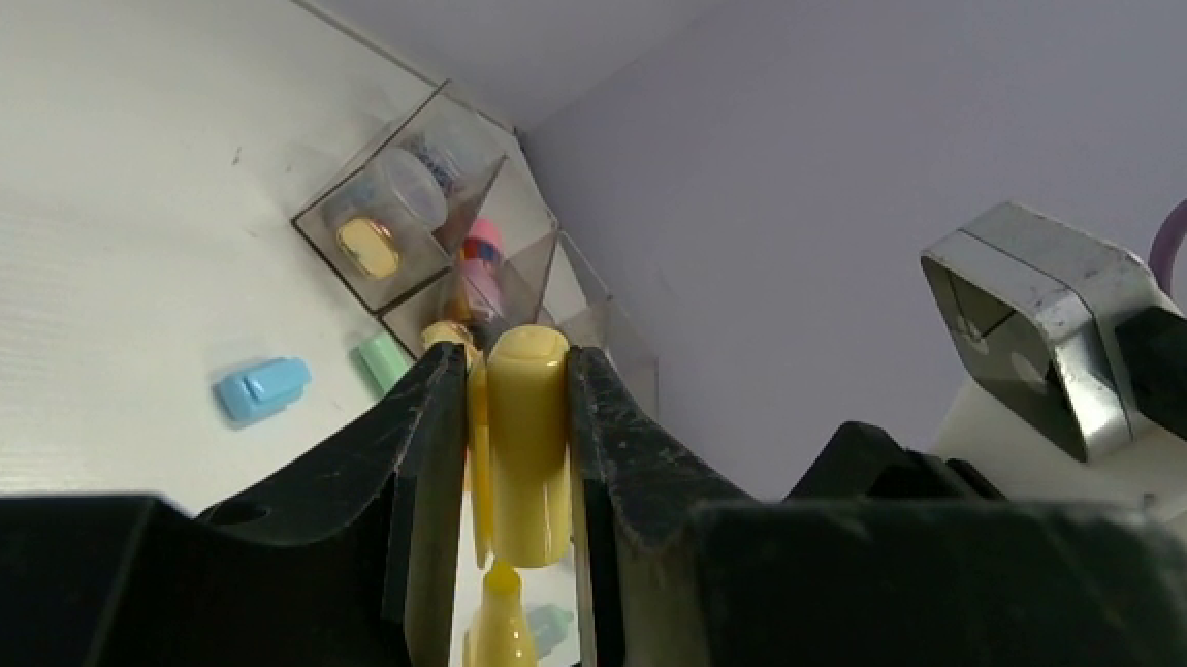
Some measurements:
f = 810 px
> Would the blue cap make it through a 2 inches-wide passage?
Yes.
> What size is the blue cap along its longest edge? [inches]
1.8 inches.
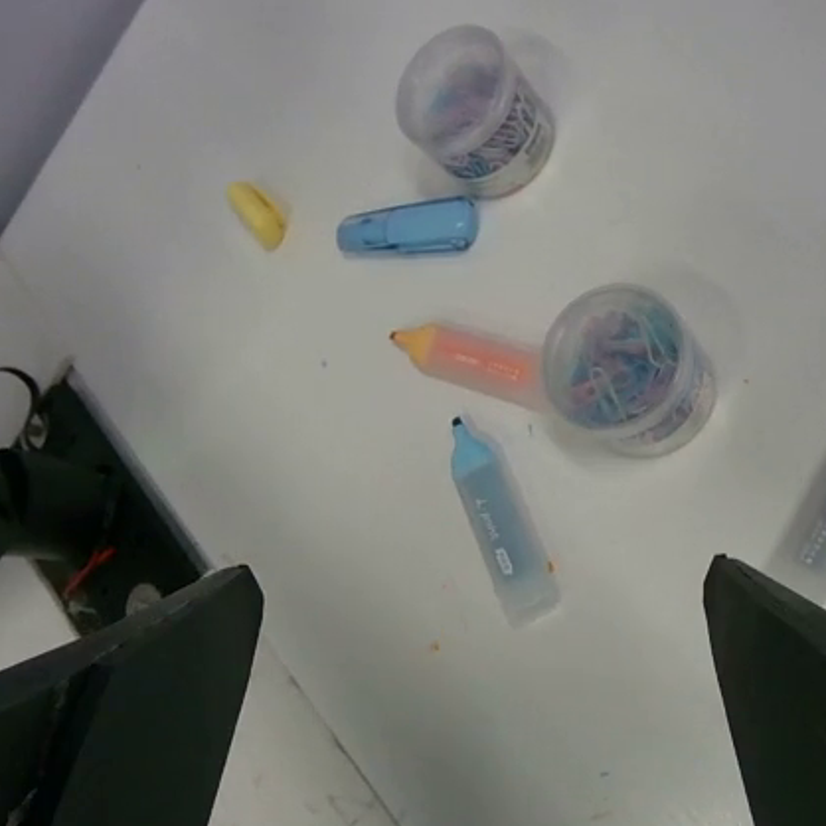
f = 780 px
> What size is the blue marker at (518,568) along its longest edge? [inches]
4.0 inches.
